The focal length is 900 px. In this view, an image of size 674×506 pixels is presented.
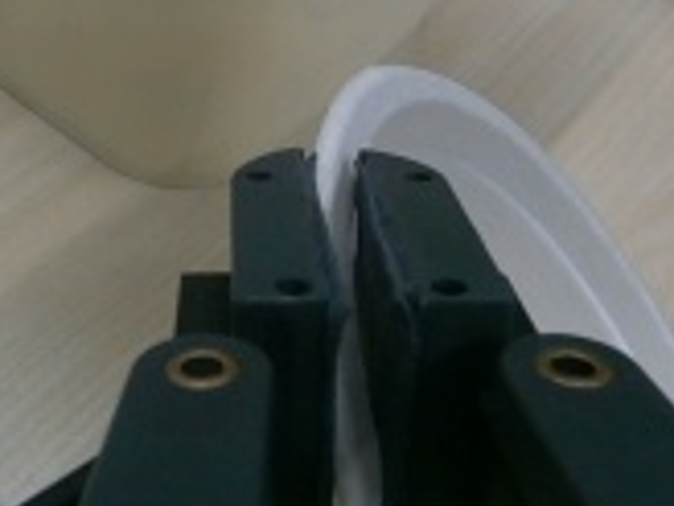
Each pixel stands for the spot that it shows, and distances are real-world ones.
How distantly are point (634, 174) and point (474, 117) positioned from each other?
9.9 centimetres

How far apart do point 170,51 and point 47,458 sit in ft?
0.28

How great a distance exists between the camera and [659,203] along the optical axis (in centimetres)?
26.8

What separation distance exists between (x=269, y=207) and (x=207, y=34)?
0.09m

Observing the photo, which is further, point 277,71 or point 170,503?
point 277,71

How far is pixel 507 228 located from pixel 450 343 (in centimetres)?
12.6

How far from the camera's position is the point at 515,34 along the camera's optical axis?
300mm

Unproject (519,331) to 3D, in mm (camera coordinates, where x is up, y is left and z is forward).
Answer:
(-7, -16, 81)

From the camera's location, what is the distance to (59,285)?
0.625 feet

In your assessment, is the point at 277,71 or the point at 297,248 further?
the point at 277,71

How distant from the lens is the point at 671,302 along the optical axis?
244mm

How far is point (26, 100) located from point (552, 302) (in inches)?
5.28

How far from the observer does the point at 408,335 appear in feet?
0.26

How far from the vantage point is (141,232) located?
20.5 centimetres

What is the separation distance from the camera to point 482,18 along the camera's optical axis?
300 millimetres

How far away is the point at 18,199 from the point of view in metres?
0.20

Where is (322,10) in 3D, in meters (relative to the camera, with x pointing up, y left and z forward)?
(0.054, 0.003, 0.194)

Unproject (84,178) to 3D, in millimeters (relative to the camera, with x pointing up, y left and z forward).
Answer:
(18, 61, 210)

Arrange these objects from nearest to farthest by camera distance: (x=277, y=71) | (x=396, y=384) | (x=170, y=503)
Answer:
1. (x=170, y=503)
2. (x=396, y=384)
3. (x=277, y=71)

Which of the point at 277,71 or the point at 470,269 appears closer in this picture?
the point at 470,269

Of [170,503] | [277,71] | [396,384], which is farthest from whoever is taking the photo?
[277,71]

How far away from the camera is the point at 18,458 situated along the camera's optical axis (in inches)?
6.56

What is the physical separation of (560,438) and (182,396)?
0.090 ft
